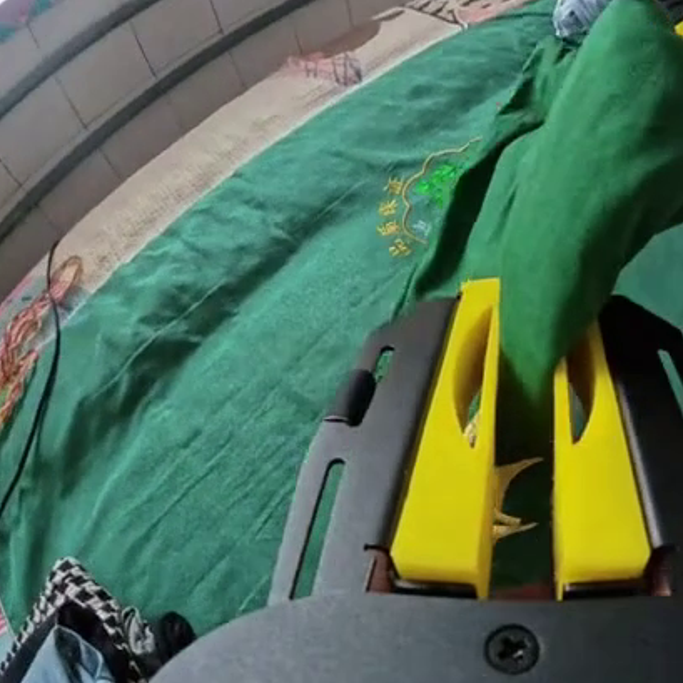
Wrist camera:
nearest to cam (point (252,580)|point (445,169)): Point (252,580).
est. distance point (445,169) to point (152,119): 1.280 metres.
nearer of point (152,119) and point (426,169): Point (426,169).
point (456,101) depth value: 0.870 metres.
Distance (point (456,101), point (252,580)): 0.912 metres.
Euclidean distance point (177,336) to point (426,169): 0.515 metres.
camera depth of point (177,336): 0.794 metres.
